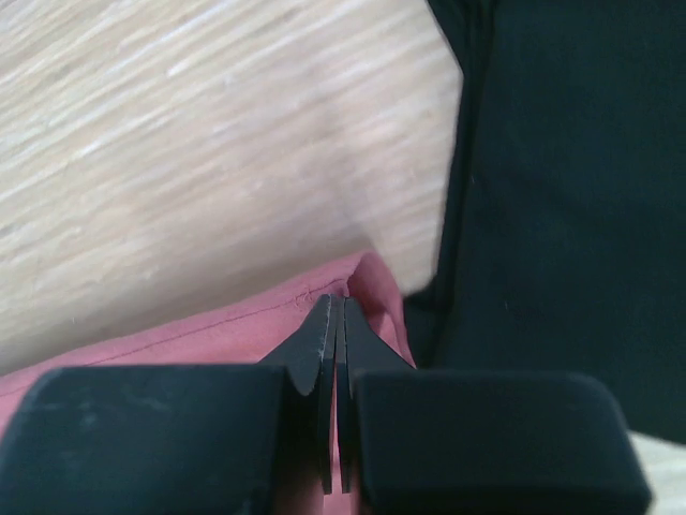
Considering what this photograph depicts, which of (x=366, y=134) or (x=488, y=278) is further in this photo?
(x=366, y=134)

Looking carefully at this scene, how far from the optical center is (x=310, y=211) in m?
0.24

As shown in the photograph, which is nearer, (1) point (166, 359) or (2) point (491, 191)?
(2) point (491, 191)

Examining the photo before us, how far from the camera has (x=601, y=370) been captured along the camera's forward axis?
0.17 meters

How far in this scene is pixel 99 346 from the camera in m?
0.28

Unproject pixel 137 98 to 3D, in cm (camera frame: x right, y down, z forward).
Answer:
(-12.9, -9.9, 25.9)

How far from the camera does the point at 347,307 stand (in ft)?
0.43

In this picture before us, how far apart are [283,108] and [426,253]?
115 millimetres

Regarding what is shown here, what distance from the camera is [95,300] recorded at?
28.1 cm

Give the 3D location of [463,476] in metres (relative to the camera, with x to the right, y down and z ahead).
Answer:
(0.009, 0.016, 0.030)

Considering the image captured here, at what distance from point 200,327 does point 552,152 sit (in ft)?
0.66

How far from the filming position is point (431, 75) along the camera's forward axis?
220 mm

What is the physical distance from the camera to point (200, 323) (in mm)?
239

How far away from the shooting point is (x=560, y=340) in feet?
0.58

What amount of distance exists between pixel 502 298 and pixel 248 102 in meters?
0.18

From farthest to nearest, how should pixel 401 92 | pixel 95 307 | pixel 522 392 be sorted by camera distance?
pixel 95 307
pixel 401 92
pixel 522 392

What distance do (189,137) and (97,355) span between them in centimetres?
15.0
